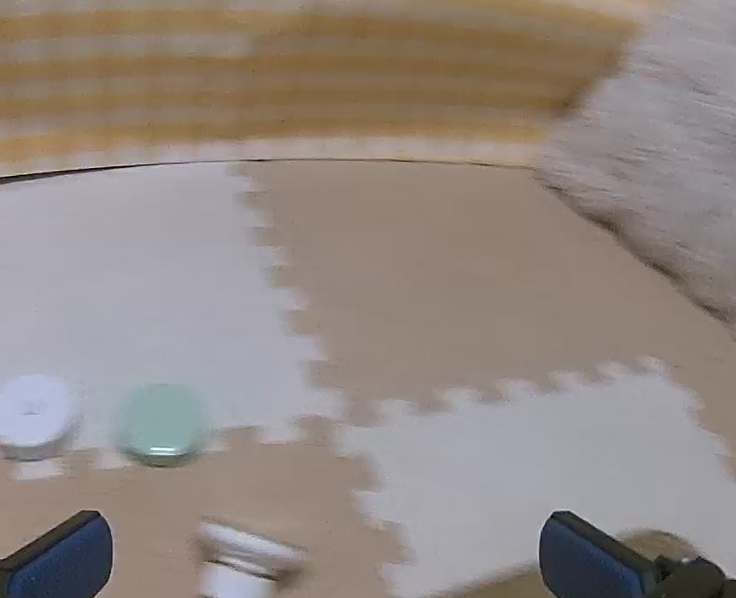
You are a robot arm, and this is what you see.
### the camera and point <88, 336> more than 38 inches apart? Write 1 for yes and 0 for no.
0

### Given 16 inches, is point <41, 416> nearer the camera than that? Write 1 for yes and 0 for no.
1

### Which is nearest the camera out of point <315, 391> and point <468, 203>?
The closer one is point <315, 391>.

### What's the camera depth reading for point <476, 213>, in inches? Round it.
23 inches.

### Give me the depth of point <344, 332>. I need it in inches. Round it.
It's about 17 inches away.

### Looking at this photo, what's the depth of point <143, 71>, in inches? Round it.
18 inches, roughly.

### how far between point <315, 391> and point <476, 213>
I need it in inches. Round it.
That's roughly 11 inches.

